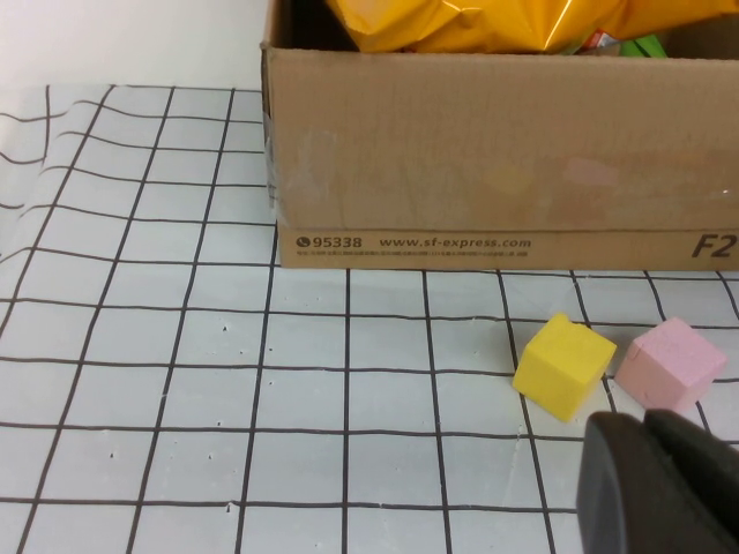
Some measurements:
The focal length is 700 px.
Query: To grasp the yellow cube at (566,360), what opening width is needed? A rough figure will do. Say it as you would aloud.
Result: Four centimetres.
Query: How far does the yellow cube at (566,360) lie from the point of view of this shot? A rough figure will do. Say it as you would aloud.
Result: Thirty-seven centimetres.
